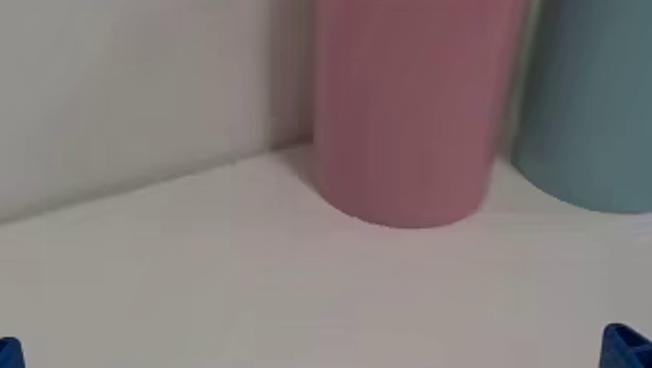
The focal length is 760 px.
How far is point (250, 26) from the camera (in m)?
0.599
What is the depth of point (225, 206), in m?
0.597
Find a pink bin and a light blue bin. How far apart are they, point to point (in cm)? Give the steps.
Pink bin: pixel (418, 26), depth ~ 49.9 cm
Light blue bin: pixel (637, 33), depth ~ 53.9 cm
Difference in the image plane ~ 16.1 cm
Depth difference = 53.9 - 49.9 = 4.0 cm
Total distance = sqrt(difference in the image plane**2 + depth difference**2) = sqrt(16.1**2 + 4.0**2) = 16.6 cm
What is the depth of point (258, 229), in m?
0.574
